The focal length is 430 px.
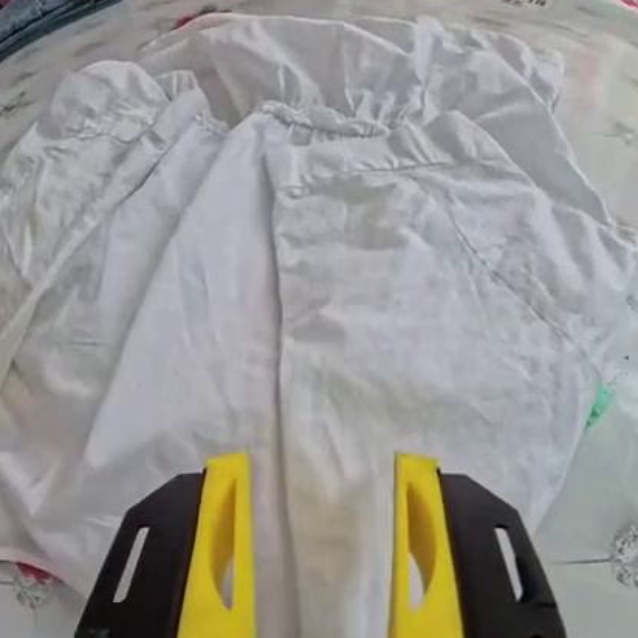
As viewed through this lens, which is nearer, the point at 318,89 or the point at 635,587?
the point at 635,587

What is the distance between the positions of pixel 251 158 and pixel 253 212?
0.062 m

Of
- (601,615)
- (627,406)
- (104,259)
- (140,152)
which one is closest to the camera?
(601,615)

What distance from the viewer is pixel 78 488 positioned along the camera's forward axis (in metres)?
0.229

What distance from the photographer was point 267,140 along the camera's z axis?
37.2 cm

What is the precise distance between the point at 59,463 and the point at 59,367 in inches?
2.76

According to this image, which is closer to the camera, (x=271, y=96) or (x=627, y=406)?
(x=627, y=406)

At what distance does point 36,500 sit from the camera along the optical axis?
0.229 meters

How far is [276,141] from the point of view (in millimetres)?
370

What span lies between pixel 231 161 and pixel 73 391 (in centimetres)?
21.8

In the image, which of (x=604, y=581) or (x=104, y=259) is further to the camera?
(x=104, y=259)

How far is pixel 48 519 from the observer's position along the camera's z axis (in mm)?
222

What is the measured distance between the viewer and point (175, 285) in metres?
0.296

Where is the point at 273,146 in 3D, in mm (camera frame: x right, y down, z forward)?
(-36, -148, 367)

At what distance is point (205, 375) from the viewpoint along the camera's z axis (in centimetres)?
26.6

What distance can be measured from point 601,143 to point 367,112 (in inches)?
10.06

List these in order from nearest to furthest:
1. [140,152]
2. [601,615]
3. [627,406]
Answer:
[601,615], [627,406], [140,152]

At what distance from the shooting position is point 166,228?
0.332 metres

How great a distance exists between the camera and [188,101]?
0.416 meters

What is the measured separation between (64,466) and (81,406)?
0.042 metres

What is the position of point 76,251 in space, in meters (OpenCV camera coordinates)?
(-0.193, -0.066, 0.329)

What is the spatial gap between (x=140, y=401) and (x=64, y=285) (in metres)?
0.134

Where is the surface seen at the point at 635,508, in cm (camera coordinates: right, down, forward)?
(21.4, 10.7, 22.5)
